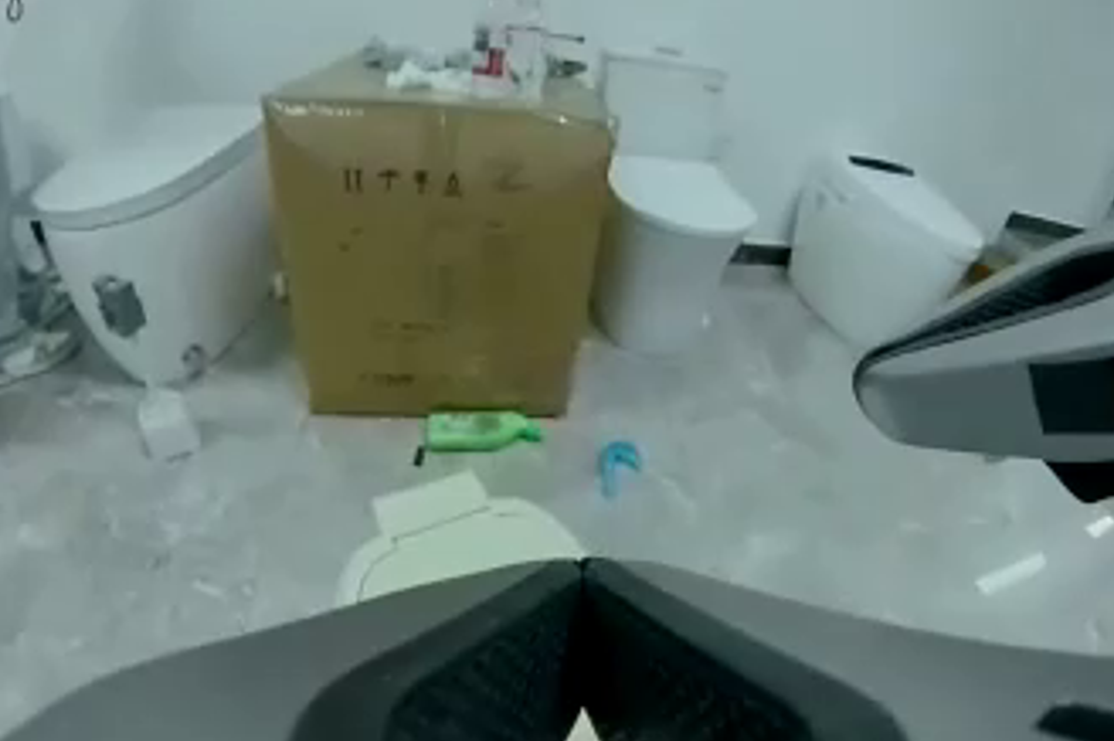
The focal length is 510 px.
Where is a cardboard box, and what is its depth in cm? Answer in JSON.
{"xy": [439, 236], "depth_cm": 83.4}
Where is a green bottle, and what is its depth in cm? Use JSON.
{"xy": [483, 433], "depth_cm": 103.7}
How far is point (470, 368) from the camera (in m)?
1.009
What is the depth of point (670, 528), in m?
0.940
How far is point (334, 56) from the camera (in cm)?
137.5
